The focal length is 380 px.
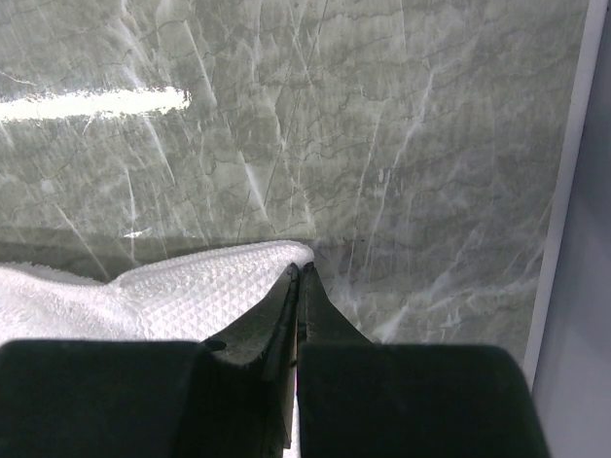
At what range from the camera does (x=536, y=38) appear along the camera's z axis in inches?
4.72

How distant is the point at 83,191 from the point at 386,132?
0.376 ft

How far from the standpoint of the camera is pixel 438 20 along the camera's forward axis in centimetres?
11.9

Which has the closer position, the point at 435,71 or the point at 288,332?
the point at 288,332

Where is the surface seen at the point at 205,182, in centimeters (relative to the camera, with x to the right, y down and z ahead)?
(-3.7, -1.7, 14.2)

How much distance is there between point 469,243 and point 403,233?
1.04 inches

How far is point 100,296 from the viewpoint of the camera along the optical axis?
0.156 meters

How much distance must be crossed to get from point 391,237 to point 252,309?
0.227 ft

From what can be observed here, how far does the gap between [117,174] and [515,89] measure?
14.4 centimetres

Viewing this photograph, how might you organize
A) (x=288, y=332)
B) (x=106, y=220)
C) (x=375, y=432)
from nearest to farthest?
(x=375, y=432) < (x=288, y=332) < (x=106, y=220)

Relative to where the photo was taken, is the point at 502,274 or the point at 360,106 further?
the point at 502,274

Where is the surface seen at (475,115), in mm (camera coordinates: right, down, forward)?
(58, -39, 129)

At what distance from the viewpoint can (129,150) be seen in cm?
13.9

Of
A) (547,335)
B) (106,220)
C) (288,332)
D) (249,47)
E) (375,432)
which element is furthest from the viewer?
(547,335)

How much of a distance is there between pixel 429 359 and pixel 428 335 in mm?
141

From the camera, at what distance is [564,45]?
12.0cm

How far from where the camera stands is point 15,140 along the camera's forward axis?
0.456ft

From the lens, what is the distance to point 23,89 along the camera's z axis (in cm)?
13.2

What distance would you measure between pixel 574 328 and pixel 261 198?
14.8cm

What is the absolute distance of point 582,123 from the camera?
13.3 cm

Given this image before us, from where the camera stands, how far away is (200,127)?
0.135m

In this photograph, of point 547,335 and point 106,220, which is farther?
point 547,335

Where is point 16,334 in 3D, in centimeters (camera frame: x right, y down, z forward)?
(-12.5, 4.5, 16.6)
